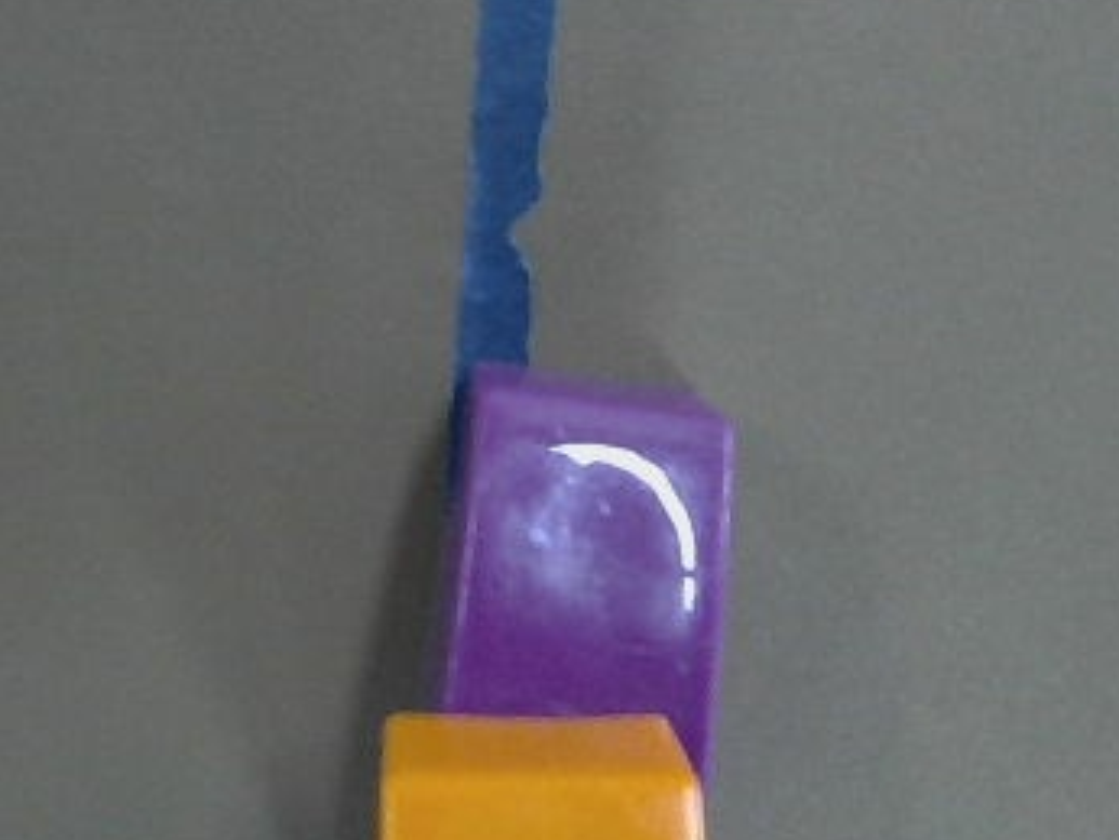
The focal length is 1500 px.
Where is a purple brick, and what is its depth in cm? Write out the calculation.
Position in the image: (588, 588)
Opposite edges: (455, 555), (723, 582)
Apparent size = sqrt((723 - 455)^2 + (582 - 555)^2) = 269 px
Actual size: about 3.1 cm
Distance = focal length * actual size / apparent size = 1500 * 3.1 / 269 = 17.3 cm
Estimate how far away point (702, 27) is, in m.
0.192
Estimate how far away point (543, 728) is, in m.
0.148
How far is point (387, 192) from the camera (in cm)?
19.4
